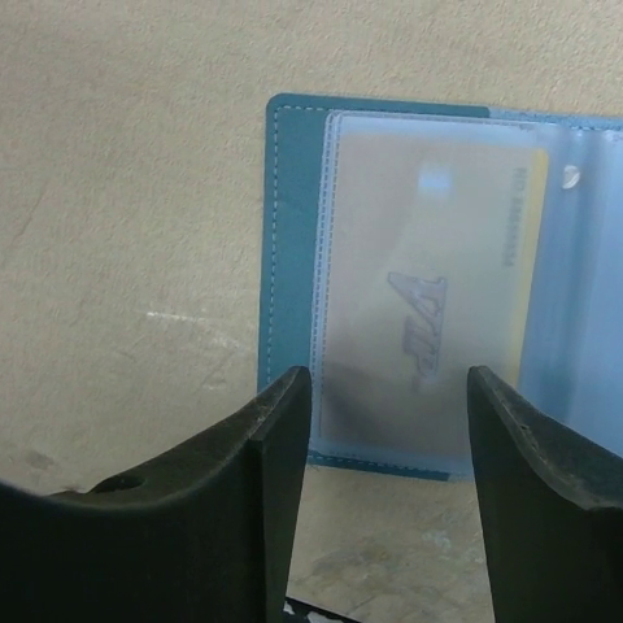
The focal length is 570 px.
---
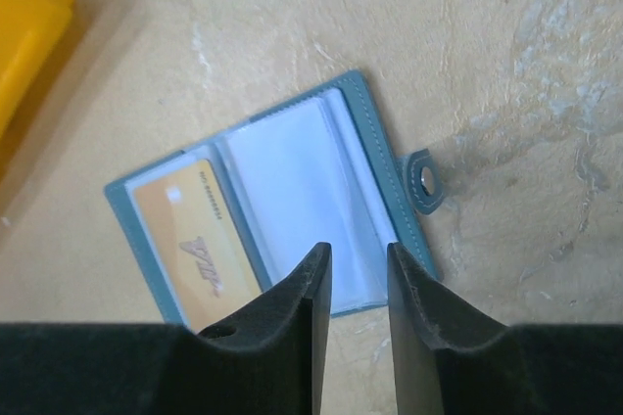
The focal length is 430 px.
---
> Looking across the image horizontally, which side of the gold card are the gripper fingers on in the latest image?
right
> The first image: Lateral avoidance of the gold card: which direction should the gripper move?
left
